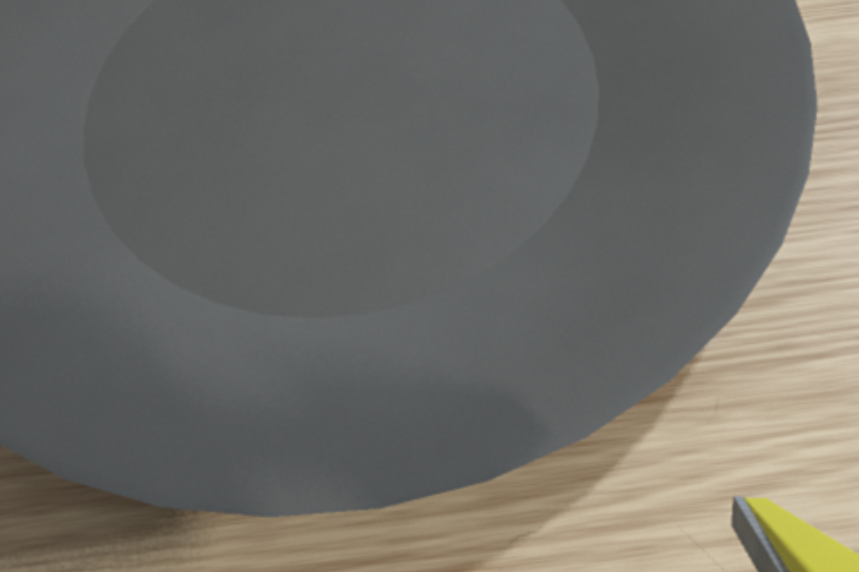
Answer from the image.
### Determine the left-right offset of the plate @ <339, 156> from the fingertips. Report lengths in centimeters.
1.4 cm left

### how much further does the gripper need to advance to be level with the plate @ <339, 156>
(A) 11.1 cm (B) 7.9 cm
A

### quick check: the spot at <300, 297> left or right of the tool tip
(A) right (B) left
B

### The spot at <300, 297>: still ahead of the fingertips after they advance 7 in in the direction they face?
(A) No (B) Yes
A

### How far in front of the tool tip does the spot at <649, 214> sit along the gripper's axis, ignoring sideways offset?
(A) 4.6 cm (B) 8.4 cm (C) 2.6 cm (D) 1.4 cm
B

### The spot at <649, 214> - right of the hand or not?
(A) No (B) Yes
B

